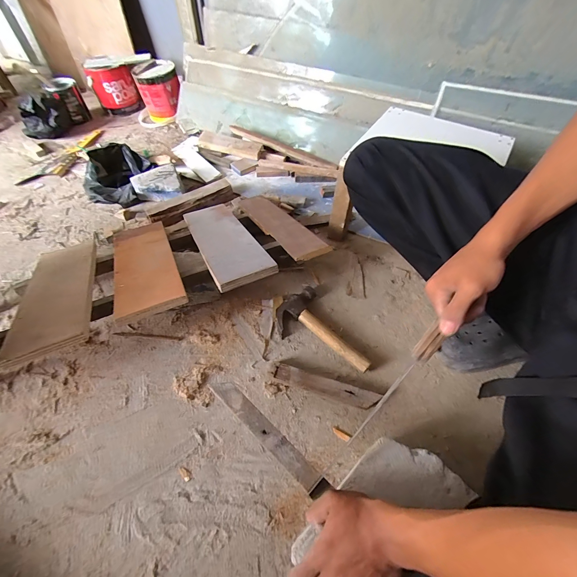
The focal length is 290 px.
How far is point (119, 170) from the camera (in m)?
0.789
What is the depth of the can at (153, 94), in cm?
109.4
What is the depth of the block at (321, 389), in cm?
52.6
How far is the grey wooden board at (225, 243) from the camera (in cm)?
63.4
